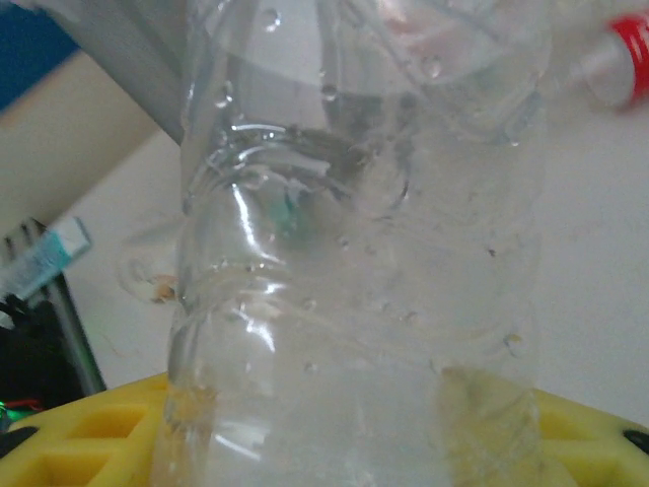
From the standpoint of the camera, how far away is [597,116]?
1.055ft

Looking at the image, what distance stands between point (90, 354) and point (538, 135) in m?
0.47

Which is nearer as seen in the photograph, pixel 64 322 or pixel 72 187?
pixel 64 322

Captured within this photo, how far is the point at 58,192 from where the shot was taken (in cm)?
62.1

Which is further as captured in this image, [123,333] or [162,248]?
[123,333]

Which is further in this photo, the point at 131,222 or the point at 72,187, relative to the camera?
the point at 72,187

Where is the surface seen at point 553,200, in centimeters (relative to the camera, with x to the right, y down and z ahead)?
(17.4, -3.3, 29.8)

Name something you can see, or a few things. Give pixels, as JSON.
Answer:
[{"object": "clear bottle", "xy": [355, 284]}]

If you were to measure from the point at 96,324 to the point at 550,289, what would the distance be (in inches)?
16.77

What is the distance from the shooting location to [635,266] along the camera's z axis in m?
0.25

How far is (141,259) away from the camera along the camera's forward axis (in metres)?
0.35

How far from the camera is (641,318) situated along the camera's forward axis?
236mm

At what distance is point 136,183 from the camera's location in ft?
1.80

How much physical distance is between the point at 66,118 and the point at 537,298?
647 mm

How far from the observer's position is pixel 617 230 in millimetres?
268

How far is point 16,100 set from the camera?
534 millimetres

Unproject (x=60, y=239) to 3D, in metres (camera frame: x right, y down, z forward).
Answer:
(-0.347, -0.005, 0.523)

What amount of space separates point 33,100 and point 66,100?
3.9 centimetres
